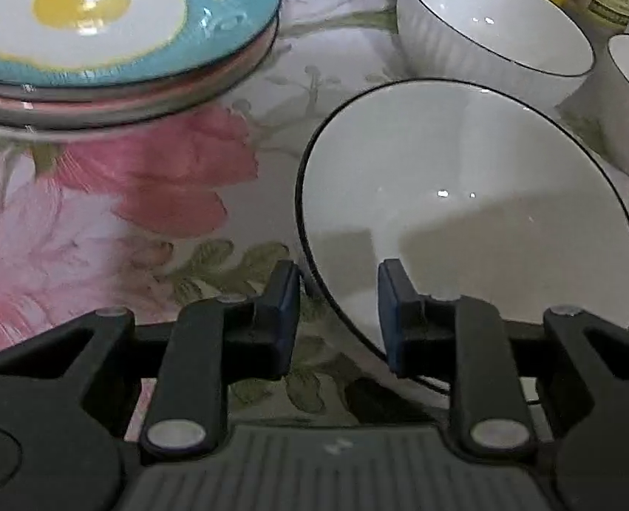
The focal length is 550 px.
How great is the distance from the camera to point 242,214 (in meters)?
0.21

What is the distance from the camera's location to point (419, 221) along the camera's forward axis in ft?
0.70

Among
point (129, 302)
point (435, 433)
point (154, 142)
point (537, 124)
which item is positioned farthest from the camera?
point (154, 142)

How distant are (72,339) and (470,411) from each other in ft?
0.21

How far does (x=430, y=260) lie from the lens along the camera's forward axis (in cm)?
21.0

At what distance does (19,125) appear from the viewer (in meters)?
0.18

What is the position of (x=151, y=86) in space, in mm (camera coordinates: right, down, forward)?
(-59, -59, 186)

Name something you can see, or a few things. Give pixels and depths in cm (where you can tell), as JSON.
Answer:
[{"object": "large white bowl", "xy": [476, 207], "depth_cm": 21.8}, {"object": "medium white bowl", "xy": [491, 38]}]

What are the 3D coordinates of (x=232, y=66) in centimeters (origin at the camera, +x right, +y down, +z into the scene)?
(-3.3, -7.4, 20.7)

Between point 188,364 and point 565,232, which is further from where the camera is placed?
point 565,232

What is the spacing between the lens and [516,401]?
0.07 metres

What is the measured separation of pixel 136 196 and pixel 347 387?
0.10m

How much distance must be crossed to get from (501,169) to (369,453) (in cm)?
17.5

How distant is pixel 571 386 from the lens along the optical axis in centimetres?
7.7

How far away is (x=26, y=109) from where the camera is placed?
6.78 inches

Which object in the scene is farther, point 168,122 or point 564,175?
point 168,122

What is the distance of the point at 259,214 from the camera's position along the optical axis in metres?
0.21

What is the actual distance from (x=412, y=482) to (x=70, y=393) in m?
0.05
